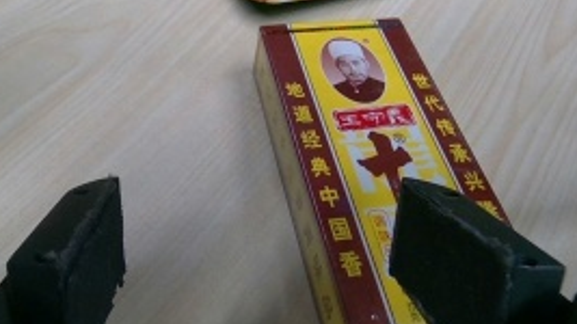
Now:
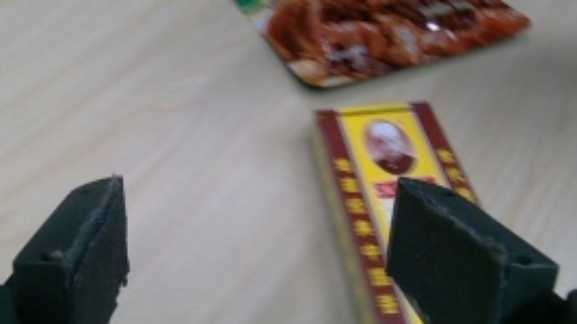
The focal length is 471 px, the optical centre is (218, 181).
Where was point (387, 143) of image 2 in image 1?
[350, 64]
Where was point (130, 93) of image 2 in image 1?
[31, 10]
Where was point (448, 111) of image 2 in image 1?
[420, 37]
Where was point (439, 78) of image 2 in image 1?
[409, 1]
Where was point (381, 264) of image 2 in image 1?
[343, 212]
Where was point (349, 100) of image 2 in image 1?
[303, 24]
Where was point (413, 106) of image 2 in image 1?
[381, 23]
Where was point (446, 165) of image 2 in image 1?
[422, 91]
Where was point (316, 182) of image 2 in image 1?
[262, 116]
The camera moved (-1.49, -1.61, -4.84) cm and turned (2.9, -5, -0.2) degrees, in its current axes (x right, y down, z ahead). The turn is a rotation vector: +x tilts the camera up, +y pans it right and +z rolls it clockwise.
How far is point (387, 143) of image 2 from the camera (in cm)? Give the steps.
Match in image 1: (350, 64)
Lens distortion: small
Without the rotation = (350, 64) rotated by (-2.9, 5, 0.2) degrees = (394, 87)
Disparity in y = 87 - 143 = -56 px
Pixels from centre = 87 - 181 = -94 px
Depth = (focal length · move down - pixels from centre · move ahead) / disparity = (471 · (-1.61) - (-94) · (-4.84)) / (-56) = (-758.31 - 454.96) / (-56) = -1213.27 / (-56) = 21.7 cm
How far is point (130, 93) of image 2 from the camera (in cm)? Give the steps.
Match in image 1: (31, 10)
Lens distortion: small
Without the rotation = (31, 10) rotated by (-2.9, 5, 0.2) degrees = (80, 41)
Disparity in y = 41 - 93 = -52 px
Pixels from centre = 41 - 181 = -140 px
Depth = (focal length · move down - pixels from centre · move ahead) / disparity = (471 · (-1.61) - (-140) · (-4.84)) / (-52) = (-758.31 - 677.6) / (-52) = -1435.91 / (-52) = 27.6 cm
